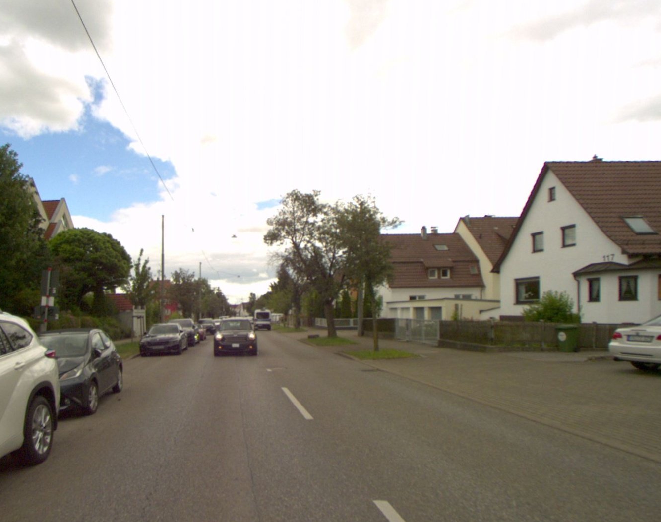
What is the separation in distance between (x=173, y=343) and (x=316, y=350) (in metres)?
7.35

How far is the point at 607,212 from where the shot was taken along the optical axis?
27.1 meters

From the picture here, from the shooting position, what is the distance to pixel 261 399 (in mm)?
8734

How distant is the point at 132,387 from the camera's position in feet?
33.4

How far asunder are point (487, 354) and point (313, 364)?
6006 mm

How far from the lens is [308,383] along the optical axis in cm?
1130

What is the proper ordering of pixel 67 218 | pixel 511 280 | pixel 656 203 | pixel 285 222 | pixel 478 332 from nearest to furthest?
pixel 478 332 → pixel 285 222 → pixel 656 203 → pixel 511 280 → pixel 67 218

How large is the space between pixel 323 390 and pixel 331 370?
408 cm

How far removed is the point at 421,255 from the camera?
51120mm

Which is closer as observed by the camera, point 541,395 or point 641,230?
point 541,395

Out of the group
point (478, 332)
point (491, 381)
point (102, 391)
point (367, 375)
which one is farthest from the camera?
point (478, 332)

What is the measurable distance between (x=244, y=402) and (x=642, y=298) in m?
22.5

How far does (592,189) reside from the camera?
2845 cm

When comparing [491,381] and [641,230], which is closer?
[491,381]

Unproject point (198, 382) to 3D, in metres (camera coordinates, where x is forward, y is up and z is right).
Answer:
(11.00, -3.13, -3.47)

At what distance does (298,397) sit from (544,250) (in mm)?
24687

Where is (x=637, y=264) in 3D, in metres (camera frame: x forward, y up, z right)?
(25.16, -0.45, 13.51)

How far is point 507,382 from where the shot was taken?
11520 mm

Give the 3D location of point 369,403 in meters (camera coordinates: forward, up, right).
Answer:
(8.81, -2.74, 0.64)

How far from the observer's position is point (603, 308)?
25.6 m

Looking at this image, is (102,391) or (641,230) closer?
(102,391)

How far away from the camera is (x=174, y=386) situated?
10.4m

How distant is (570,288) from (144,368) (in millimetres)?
23228
